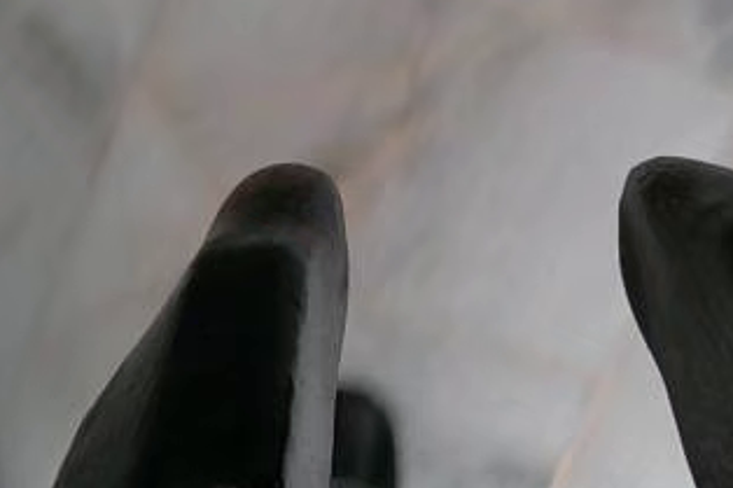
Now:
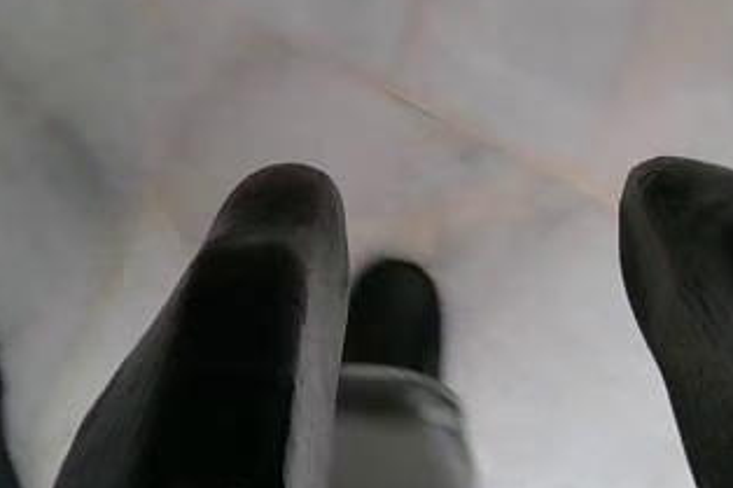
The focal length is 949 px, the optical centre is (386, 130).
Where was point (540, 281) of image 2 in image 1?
[510, 112]
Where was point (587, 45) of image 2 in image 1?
out of view
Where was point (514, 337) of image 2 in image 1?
[493, 167]
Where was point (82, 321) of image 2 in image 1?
[78, 205]
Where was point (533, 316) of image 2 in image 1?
[508, 146]
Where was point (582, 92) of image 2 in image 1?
out of view
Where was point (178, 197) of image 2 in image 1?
[157, 76]
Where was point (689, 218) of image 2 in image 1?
on the gripper
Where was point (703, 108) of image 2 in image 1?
out of view
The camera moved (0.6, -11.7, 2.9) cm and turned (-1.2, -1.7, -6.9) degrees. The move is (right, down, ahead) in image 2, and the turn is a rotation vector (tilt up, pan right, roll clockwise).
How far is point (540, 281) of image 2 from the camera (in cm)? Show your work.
Same point in image 1: (510, 112)
Lens distortion: small
Corrected for the turn = (510, 112) rotated by (1.2, 1.7, 6.9) degrees = (541, 109)
Parallax in y = 109 − 281 = -172 px
Pixels from centre = 109 − 130 = -21 px
Depth = (focal length × move down − pixels from centre × move ahead) / parallax = (949 × (-11.7) − (-21) × 2.9) / (-172) = (-11103.3 − (-60.9)) / (-172) = -11042.4 / (-172) = 64.2 cm
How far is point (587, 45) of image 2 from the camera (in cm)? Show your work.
Same point in image 1: out of view, so can't triangulate
Estimated depth ≈ 65.8 cm
